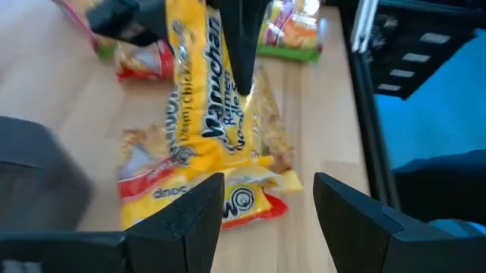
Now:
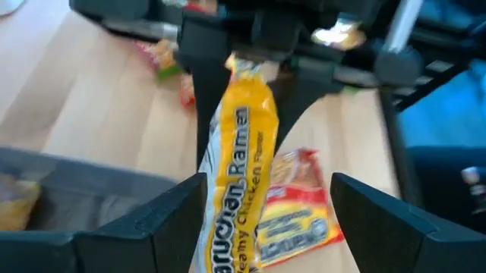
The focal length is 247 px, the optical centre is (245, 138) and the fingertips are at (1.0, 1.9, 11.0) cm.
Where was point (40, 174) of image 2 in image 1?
out of view
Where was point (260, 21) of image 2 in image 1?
out of view
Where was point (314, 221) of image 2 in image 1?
[237, 189]
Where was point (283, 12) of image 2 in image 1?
out of view
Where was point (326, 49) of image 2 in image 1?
out of view
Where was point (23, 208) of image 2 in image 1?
out of view
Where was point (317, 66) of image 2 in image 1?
out of view
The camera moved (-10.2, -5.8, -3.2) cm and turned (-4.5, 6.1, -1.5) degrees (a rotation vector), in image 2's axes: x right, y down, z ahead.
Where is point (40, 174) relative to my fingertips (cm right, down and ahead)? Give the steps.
Same point in image 1: out of view, so can't triangulate
Estimated depth: about 21.9 cm
Right of the camera: about -18.4 cm
Down from the camera: about 3.2 cm
Offset = (right, down, depth) - fingertips = (-18.4, 3.2, 21.9) - (1.0, 1.9, 11.0) = (-19.4, 1.3, 10.9) cm
Would closing now pinch that exact spot? no
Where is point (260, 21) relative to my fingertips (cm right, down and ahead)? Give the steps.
Same point in image 1: out of view, so can't triangulate
Estimated depth: about 12.5 cm
Right of the camera = (x - centre x) * depth / focal length = (260 - 245) * 12.5 / 247 = 0.8 cm
Down from the camera = (y - centre y) * depth / focal length = (21 - 138) * 12.5 / 247 = -5.9 cm
Offset = (right, down, depth) - fingertips = (0.8, -5.9, 12.5) - (1.0, 1.9, 11.0) = (-0.2, -7.8, 1.5) cm
Would closing now pinch that exact spot? no
